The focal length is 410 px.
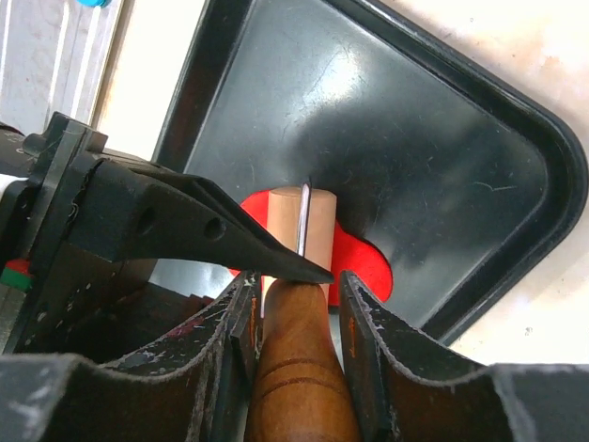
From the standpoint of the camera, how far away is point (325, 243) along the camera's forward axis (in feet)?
0.67

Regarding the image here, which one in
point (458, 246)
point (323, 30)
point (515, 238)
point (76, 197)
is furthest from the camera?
point (323, 30)

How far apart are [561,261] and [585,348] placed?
45 millimetres

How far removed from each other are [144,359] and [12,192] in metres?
0.06

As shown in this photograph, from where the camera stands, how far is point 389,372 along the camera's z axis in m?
0.03

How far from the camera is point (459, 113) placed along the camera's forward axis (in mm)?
204

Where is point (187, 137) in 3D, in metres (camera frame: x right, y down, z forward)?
(-0.082, -0.064, 0.317)

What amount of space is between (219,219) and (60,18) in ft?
1.24

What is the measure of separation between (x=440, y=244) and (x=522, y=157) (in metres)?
0.06

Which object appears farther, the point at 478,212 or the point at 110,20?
the point at 110,20

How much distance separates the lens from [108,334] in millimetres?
144

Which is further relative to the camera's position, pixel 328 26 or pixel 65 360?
pixel 328 26

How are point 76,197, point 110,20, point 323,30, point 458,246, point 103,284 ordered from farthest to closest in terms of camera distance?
point 110,20
point 323,30
point 458,246
point 103,284
point 76,197

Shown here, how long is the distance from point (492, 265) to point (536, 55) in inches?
4.03

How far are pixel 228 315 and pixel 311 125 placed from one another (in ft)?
0.59

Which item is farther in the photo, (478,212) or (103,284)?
(478,212)

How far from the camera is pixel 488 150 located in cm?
19.9

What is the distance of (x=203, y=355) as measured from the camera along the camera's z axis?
72 millimetres

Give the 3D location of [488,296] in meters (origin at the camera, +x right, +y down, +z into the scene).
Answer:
(0.096, 0.037, 0.196)

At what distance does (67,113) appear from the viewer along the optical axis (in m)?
0.42

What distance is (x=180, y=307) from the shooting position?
181mm

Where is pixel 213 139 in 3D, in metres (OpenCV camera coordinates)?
(-0.060, -0.061, 0.309)

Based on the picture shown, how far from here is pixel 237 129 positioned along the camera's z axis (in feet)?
0.96
